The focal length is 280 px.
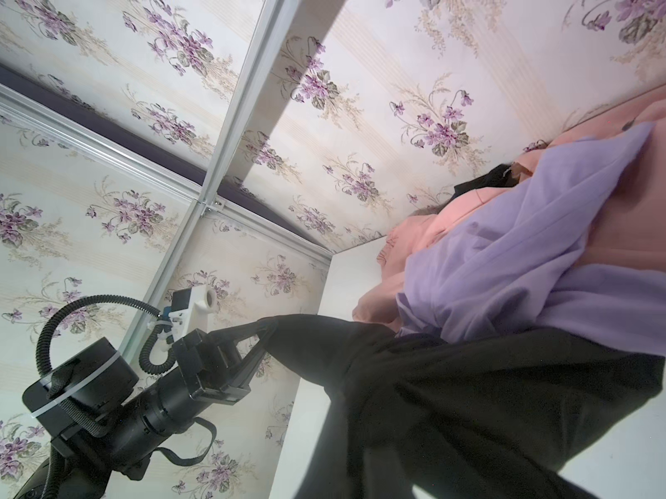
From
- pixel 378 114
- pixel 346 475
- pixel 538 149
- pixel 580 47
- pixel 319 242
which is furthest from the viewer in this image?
pixel 319 242

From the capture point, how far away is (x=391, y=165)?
1.682ft

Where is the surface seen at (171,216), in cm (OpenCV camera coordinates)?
(-39.5, -7.8, 71.8)

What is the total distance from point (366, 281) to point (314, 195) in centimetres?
23.3

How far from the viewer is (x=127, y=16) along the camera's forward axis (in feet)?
1.450

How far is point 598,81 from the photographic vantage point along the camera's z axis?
0.293 meters

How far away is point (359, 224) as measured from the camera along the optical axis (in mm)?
708

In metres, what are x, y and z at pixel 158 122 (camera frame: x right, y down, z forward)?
(-0.381, -0.264, 0.643)

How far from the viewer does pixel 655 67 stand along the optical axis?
26.5 cm

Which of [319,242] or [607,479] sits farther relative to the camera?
[319,242]

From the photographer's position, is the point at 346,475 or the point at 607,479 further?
the point at 607,479

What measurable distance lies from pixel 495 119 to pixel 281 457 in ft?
2.545

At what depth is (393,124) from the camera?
0.443m

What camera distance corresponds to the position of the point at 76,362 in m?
0.289

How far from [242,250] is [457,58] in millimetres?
648

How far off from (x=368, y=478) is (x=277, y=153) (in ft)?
2.018

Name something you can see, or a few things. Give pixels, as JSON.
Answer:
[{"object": "cloth", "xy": [465, 388]}]

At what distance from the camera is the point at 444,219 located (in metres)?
0.365
